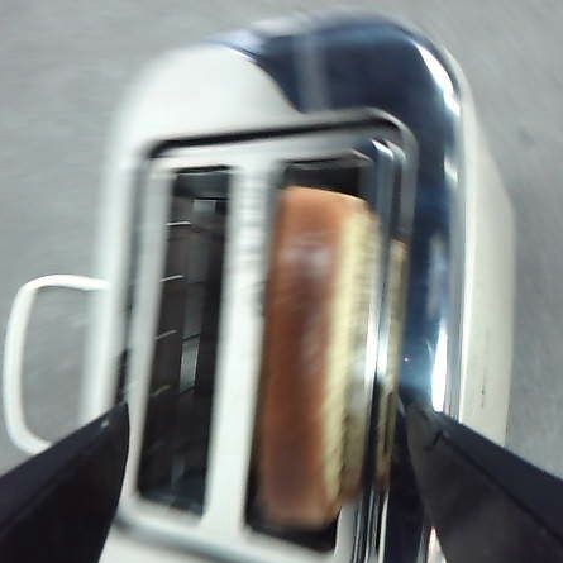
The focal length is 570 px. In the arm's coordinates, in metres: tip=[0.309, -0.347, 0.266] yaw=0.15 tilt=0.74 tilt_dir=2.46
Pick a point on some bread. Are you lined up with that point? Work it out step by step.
Bread: pixel (311, 367)
Going straight down, the gripper lands at: (269, 420)
Error right in the image ≈ -0.010 m, after correcting for the viewing angle (in raw pixels, the point is right of the landing spot)
Error up in the image ≈ 0.015 m
Image right, in the arm's axes = (cos(yaw), sin(yaw)) = (cos(0.15), sin(0.15)) = (0.989, 0.149)
Image up, in the arm's axes = (-sin(yaw), cos(yaw)) = (-0.149, 0.989)
Move = error right × image right + error up × image up = -0.010 × (0.989, 0.149) + 0.015 × (-0.149, 0.989) = (-0.012, 0.013) m
Goal = tip + move = (0.309, -0.347) + (-0.012, 0.013) = (0.297, -0.334) m
Length of the move = √((-0.012)² + 0.013²) = 0.018 m
Lined up (within 0.02 m)? 0.018 < 0.02, so yes
